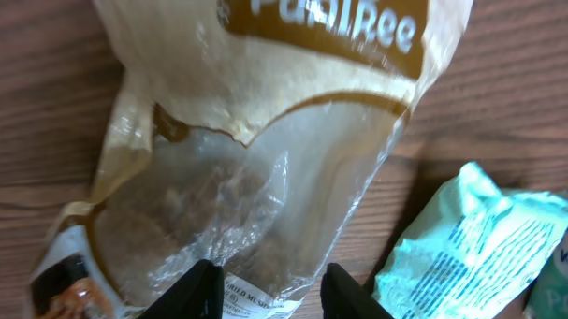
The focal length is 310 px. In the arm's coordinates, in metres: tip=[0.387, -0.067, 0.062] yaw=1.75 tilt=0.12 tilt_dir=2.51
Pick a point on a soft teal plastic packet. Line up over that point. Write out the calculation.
Soft teal plastic packet: at (473, 249)
Where the gripper would land: (256, 186)
Gap right in the image ~ 0.106 m
Gap up in the image ~ -0.023 m
Image right, in the arm's axes = (cos(yaw), sin(yaw)) = (cos(1.75), sin(1.75)) = (-0.178, 0.984)
Image up, in the arm's axes = (-sin(yaw), cos(yaw)) = (-0.984, -0.178)
Move = gap right * image right + gap up * image up = 0.106 * (-0.178, 0.984) + (-0.023) * (-0.984, -0.178) = (0.004, 0.108) m
Goal = tip + move = (0.387, -0.067) + (0.004, 0.108) = (0.391, 0.041) m
Distance to move = sqrt(0.004**2 + 0.108**2) = 0.108 m
Lined up already (within 0.02 m)? 0.108 >= 0.02, so no
